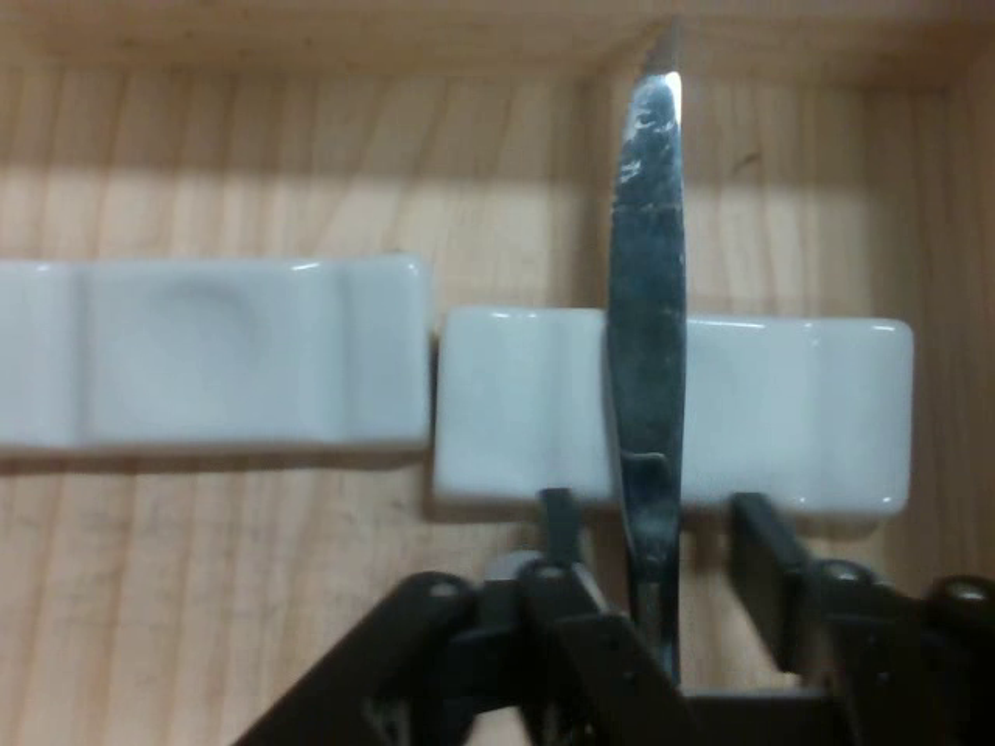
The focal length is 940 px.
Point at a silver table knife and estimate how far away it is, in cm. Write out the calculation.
Pixel: (647, 286)
Endpoints: (608, 355), (684, 355)
Apparent size = 684 - 608 = 76 px
Actual size ≈ 1.7 cm
Distance = focal length · actual size / apparent size = 940 · 1.7 / 76 = 21.0 cm
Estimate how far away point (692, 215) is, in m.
0.24
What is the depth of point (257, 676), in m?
0.22
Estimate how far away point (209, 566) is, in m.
0.22
